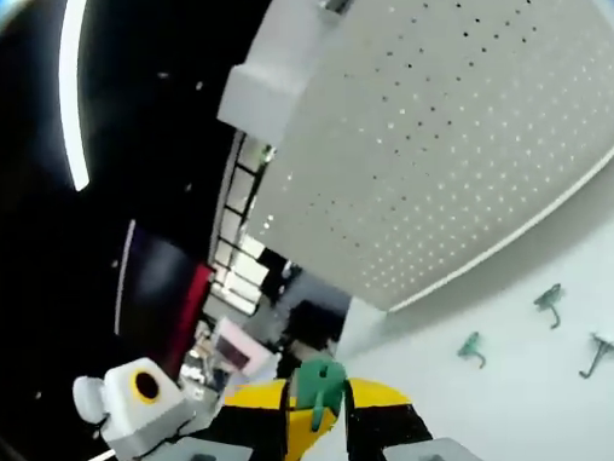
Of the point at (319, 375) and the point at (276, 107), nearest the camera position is the point at (319, 375).
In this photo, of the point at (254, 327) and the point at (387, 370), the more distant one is the point at (254, 327).
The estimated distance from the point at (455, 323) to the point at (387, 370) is 17.1 cm.
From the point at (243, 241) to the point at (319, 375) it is 530.0 cm.
